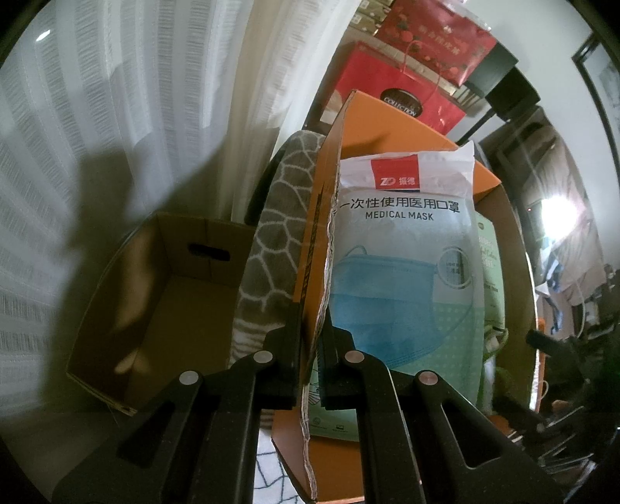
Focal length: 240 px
Operator: Give a pixel on the mask pack, and its distance along the optical axis in centimetres. Not visible? Then just say "not visible".
Robot: (407,264), 17 centimetres
Operator: Find an open brown cardboard box. Give the pixel, then the depth in centimetres. Not visible? Then just say "not visible".
Robot: (163,295), 42 centimetres
